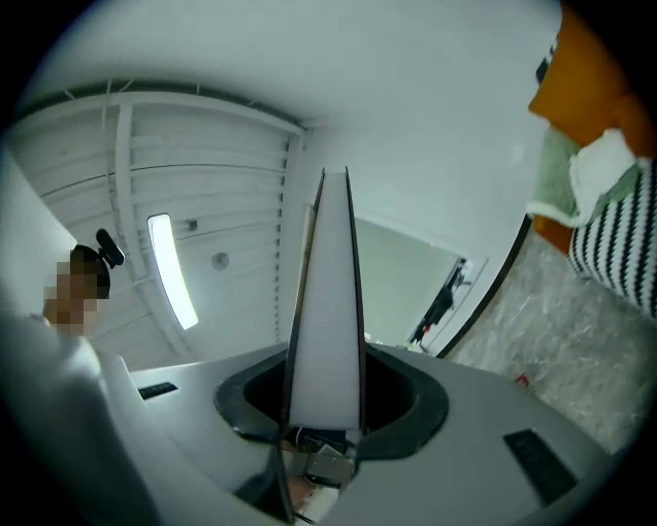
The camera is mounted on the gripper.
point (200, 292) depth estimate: 166 cm
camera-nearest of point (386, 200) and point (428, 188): Point (428, 188)
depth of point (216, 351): 213 cm
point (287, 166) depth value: 208 cm
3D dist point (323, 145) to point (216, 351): 367 cm
